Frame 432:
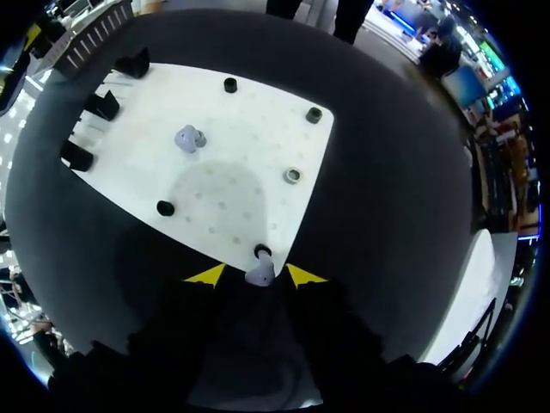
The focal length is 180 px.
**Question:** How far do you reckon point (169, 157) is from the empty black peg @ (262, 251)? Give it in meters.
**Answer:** 0.105 m

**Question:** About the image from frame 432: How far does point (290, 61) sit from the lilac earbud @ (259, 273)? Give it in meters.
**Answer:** 0.209 m

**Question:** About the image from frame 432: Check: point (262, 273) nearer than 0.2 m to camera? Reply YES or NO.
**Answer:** YES

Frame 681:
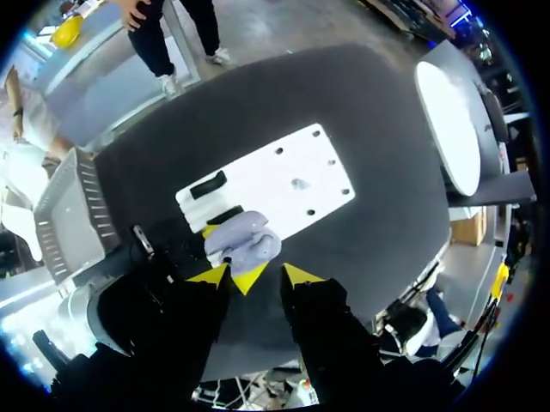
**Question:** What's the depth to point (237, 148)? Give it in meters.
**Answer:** 0.306 m

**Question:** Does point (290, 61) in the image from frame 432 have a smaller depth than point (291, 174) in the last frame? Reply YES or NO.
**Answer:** YES

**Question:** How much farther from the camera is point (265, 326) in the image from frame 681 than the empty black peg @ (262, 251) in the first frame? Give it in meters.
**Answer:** 0.188 m

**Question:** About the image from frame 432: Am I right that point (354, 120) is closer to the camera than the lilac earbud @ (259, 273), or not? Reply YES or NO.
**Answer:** NO

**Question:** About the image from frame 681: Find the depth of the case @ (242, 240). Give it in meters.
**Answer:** 0.120 m

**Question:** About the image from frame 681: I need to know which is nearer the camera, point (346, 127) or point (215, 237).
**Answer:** Point (215, 237)

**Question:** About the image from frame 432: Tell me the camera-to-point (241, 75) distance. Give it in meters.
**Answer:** 0.150 m

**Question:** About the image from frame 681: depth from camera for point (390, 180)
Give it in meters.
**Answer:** 0.333 m

